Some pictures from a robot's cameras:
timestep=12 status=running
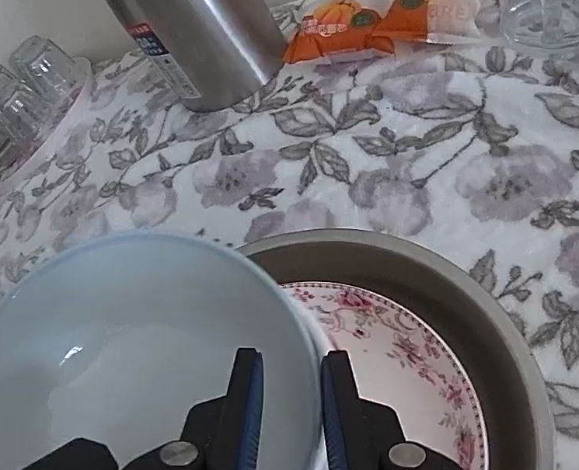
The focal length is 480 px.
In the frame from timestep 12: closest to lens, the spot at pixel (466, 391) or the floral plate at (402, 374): spot at pixel (466, 391)
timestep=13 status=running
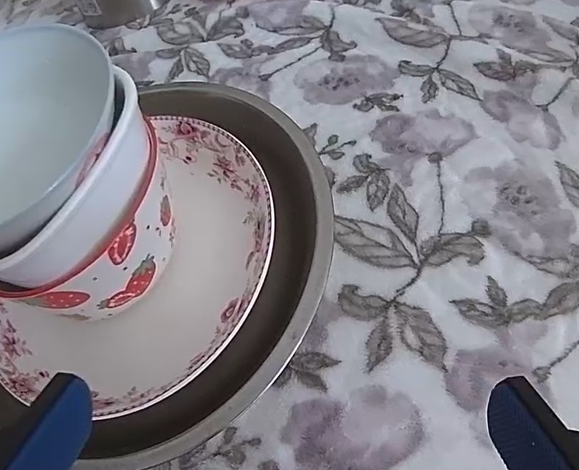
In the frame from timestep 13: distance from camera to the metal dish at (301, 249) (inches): 8
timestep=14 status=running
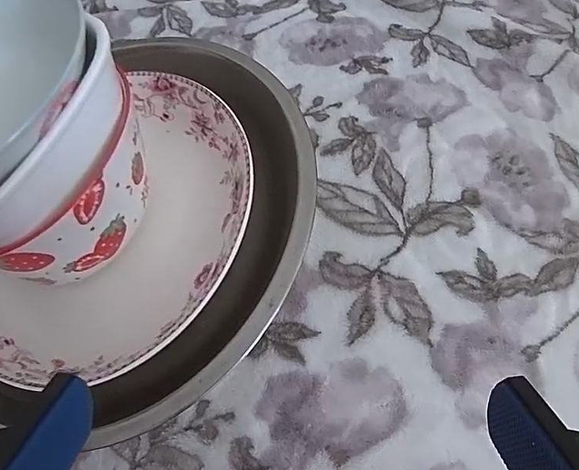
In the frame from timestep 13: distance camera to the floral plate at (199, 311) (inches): 9
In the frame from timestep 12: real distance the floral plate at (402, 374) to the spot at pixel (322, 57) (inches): 12
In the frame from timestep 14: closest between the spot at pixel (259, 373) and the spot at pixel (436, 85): spot at pixel (259, 373)
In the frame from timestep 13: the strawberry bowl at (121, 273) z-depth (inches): 8
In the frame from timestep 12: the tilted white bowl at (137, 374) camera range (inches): 6
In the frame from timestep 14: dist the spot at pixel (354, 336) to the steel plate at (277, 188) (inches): 3
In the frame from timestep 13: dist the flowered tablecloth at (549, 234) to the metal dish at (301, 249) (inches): 6
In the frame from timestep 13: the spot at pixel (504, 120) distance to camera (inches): 12
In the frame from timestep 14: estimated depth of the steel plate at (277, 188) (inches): 8
